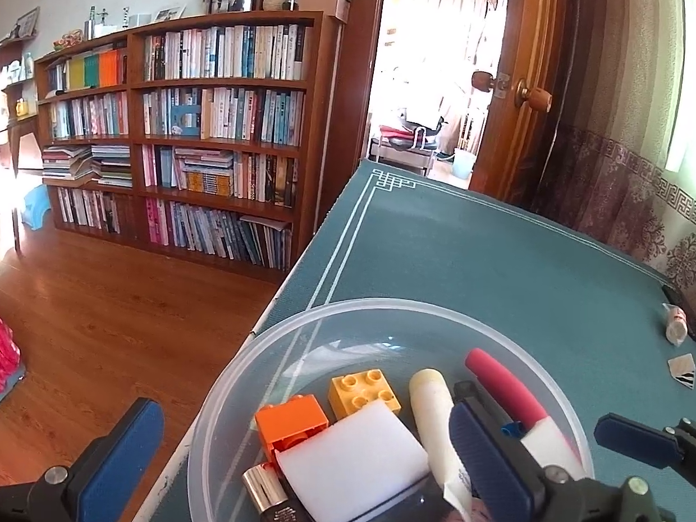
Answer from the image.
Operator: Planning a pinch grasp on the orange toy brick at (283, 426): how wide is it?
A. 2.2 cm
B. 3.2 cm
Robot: A
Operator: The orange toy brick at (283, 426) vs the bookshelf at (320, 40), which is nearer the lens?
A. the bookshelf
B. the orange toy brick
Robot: B
